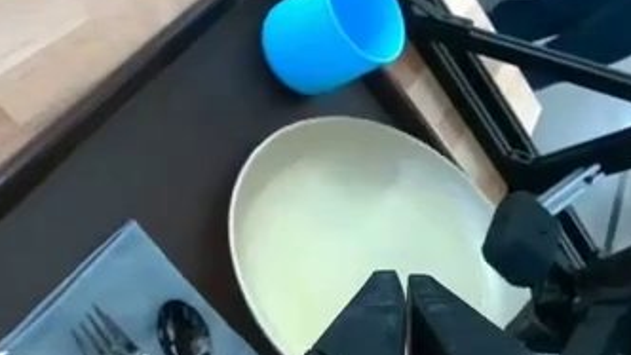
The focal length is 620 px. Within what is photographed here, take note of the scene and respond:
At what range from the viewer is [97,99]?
39.6 centimetres

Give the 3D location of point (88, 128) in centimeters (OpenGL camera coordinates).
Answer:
(-14.1, 3.1, -39.4)

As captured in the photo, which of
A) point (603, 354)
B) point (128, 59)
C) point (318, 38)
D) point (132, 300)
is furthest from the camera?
point (318, 38)

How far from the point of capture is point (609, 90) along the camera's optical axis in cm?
65.4

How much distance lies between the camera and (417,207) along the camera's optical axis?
23.32 inches

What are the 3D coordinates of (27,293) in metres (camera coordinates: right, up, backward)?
(-0.159, -0.065, -0.348)

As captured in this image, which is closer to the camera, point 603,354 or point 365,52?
point 603,354

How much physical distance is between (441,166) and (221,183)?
23.5 cm

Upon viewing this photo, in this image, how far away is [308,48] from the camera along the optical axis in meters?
0.48

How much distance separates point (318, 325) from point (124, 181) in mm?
183

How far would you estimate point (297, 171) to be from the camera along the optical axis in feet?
1.67

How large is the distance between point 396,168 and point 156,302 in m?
0.28

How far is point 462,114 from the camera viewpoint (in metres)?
0.72

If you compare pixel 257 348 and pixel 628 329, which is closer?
pixel 628 329

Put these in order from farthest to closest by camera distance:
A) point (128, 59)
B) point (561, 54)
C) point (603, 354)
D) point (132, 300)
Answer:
point (561, 54)
point (128, 59)
point (132, 300)
point (603, 354)

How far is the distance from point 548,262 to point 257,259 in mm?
204

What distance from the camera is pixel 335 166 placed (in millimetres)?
539

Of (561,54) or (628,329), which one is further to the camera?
(561,54)

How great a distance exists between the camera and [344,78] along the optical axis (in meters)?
0.50

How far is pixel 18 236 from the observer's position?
1.162 feet

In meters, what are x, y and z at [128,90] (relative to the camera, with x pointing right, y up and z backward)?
(-0.123, 0.058, -0.418)

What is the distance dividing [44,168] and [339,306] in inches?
9.66

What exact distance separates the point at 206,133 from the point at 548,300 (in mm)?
269
